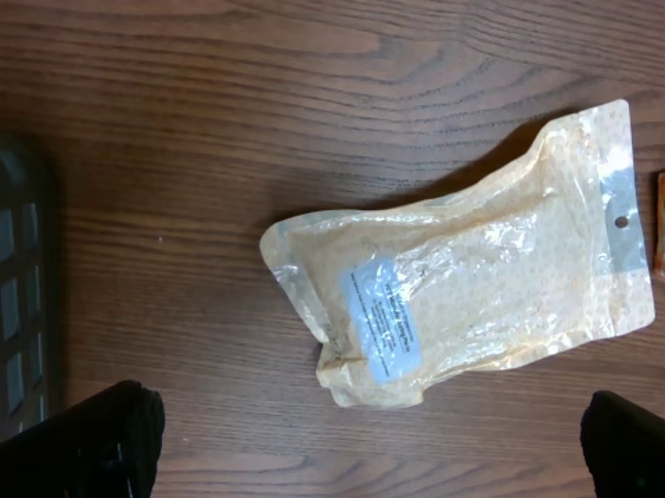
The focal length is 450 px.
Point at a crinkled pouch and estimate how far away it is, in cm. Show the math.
Pixel: (474, 278)
Edge pixels: (304, 322), (636, 210)
Apparent span = √((636 - 304)² + (322 - 210)²) = 350 px
True span ≈ 22.2 cm
Distance = focal length · true span / apparent span = 450 · 22.2 / 350 = 28.5 cm
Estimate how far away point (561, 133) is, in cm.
26.5
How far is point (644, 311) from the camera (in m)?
0.302
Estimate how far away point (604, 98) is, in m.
0.286
